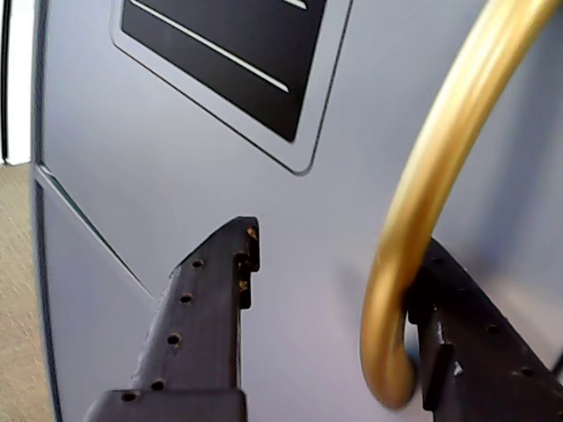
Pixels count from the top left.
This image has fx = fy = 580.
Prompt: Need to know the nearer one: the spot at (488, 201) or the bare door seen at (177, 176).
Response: the spot at (488, 201)

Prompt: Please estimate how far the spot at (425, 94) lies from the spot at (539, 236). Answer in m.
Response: 0.046 meters

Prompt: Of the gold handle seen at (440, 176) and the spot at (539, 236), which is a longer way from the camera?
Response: the spot at (539, 236)

